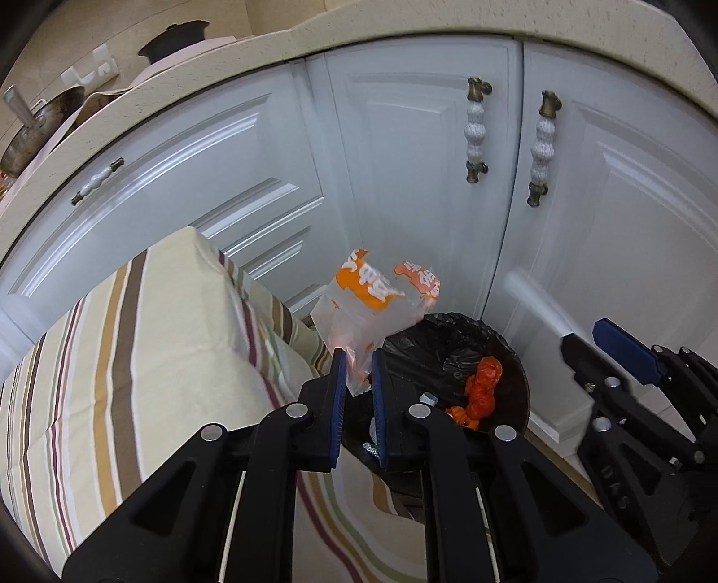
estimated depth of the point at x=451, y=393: 40.0 cm
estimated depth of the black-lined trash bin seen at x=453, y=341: 43.1 cm
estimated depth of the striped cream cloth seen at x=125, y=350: 17.2 cm
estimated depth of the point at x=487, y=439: 6.4 cm
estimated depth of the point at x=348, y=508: 15.6 cm
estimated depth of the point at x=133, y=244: 37.3 cm
